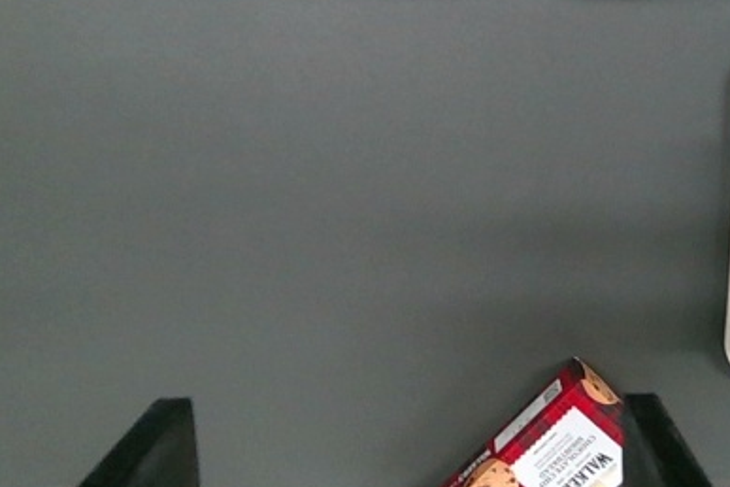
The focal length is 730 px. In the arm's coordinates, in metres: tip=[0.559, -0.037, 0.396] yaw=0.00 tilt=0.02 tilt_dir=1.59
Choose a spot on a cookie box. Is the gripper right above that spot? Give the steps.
Cookie box: pixel (549, 469)
Where the gripper would land: (436, 159)
Gap right in the image ≈ 0.078 m
Gap up in the image ≈ -0.220 m
Image right, in the arm's axes = (cos(yaw), sin(yaw)) = (cos(0.00), sin(0.00)) = (1.000, 0.000)
Image up, in the arm's axes = (-sin(yaw), cos(yaw)) = (0.000, 1.000)
Move = gap right · image right + gap up · image up = 0.078 · (1.000, 0.000) + (-0.220) · (0.000, 1.000) = (0.078, -0.220) m
Target = tip + move = (0.559, -0.037) + (0.078, -0.220) = (0.637, -0.257) m
Distance to move = √(0.078² + (-0.220)²) = 0.233 m
Lined up (within 0.02 m)? 0.233 ≥ 0.02, so no
